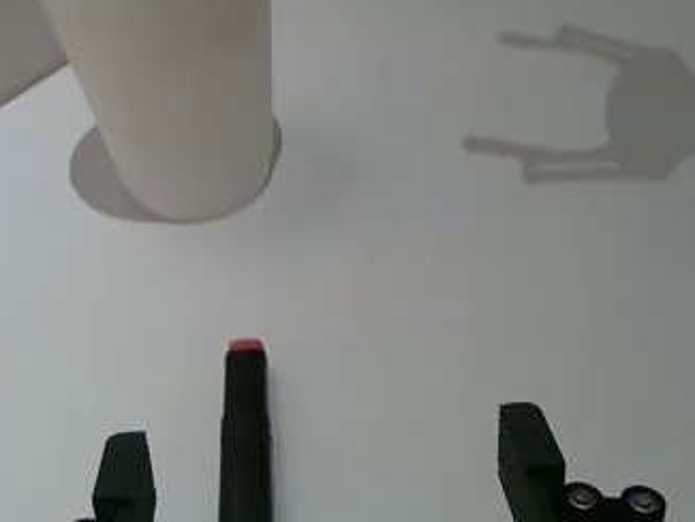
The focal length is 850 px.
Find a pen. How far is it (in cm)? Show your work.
Location: (240, 467)
Opposite edges: (219, 492), (272, 492)
Size in pixels = 272 - 219 = 53 px
Real size ~ 1.5 cm
Distance = focal length * real size / size in pixels = 850 * 1.5 / 53 = 24.1 cm
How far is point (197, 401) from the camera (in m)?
0.28
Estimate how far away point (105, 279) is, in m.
0.32
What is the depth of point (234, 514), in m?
0.23
